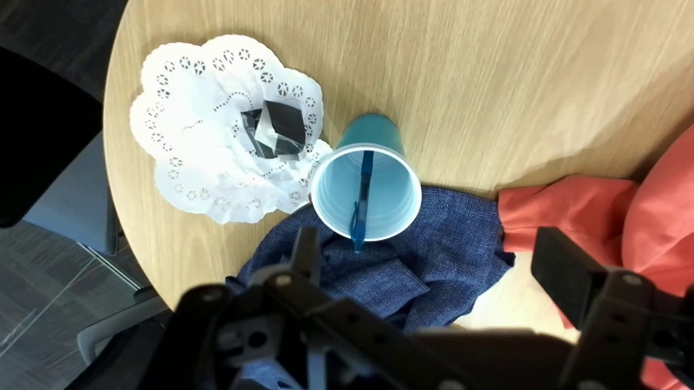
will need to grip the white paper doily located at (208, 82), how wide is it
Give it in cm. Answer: 20.8 cm or so.
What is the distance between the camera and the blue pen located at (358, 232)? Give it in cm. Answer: It's 36.8 cm away.
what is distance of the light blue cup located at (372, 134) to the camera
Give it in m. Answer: I'd estimate 0.363 m.
